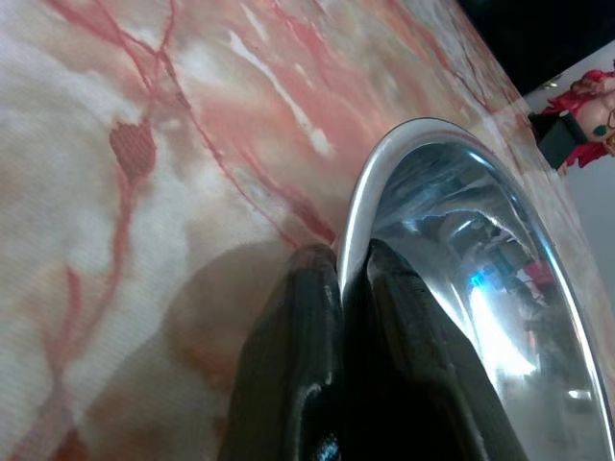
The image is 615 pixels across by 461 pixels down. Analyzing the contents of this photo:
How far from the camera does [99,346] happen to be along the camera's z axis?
0.094 m

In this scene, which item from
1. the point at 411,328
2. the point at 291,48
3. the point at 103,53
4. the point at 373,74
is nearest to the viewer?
the point at 411,328

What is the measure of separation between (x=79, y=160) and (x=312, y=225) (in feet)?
0.294

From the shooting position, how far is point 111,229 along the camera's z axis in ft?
0.358

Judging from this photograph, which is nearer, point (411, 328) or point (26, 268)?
point (411, 328)

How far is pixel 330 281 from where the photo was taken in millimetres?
74

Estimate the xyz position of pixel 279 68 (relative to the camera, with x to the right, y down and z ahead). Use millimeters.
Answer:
(-17, -86, 205)

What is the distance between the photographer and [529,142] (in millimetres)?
625

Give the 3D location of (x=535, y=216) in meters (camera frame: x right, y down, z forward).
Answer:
(0.109, -0.007, 0.189)

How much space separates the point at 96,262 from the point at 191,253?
0.091 feet

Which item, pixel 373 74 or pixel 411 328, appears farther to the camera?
pixel 373 74

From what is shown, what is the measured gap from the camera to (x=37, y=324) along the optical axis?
0.288 feet

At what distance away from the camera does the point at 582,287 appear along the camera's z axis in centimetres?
43.8

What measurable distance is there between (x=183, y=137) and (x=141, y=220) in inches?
1.58

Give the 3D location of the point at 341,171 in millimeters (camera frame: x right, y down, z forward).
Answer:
(15, -31, 200)

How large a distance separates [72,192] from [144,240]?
23mm

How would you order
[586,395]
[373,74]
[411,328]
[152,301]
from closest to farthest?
[411,328] → [152,301] → [586,395] → [373,74]

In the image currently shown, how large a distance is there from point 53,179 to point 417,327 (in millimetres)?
100

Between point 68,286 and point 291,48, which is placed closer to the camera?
point 68,286

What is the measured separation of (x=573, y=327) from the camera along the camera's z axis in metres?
0.195

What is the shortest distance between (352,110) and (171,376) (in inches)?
7.42

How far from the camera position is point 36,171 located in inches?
4.02

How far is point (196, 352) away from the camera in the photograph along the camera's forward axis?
0.109 meters
